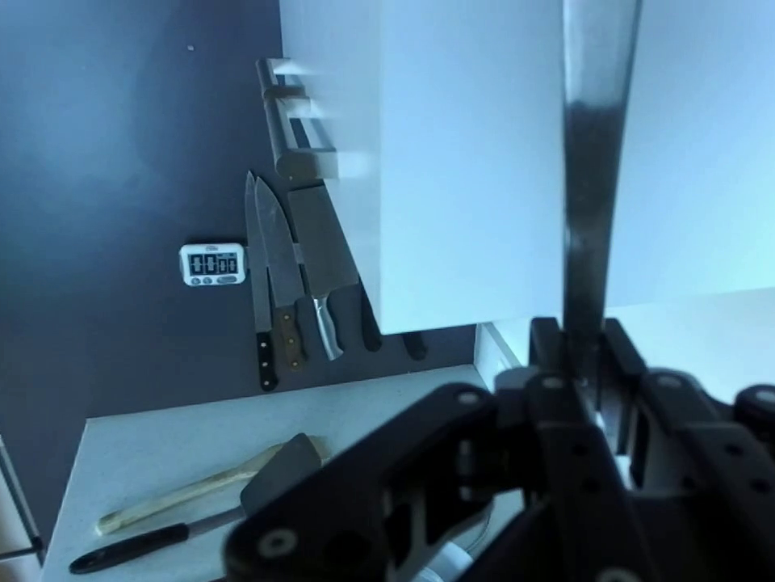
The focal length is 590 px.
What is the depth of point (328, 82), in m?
0.369
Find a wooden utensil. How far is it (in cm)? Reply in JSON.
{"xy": [193, 491], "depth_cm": 80.5}
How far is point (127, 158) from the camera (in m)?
0.794
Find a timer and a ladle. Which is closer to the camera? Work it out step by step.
Timer: pixel (212, 264), depth ≈ 86.8 cm
Ladle: pixel (591, 186), depth ≈ 12.5 cm
Comparison: 12.5 < 86.8
Closer: ladle
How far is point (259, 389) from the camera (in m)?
1.008
